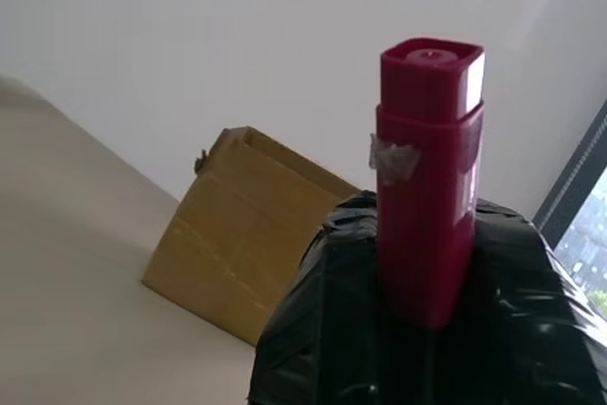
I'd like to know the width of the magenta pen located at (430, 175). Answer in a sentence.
In reality, the magenta pen located at (430, 175) is 0.011 m wide.

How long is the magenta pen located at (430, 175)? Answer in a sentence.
The estimate for the length of the magenta pen located at (430, 175) is 0.034 m.

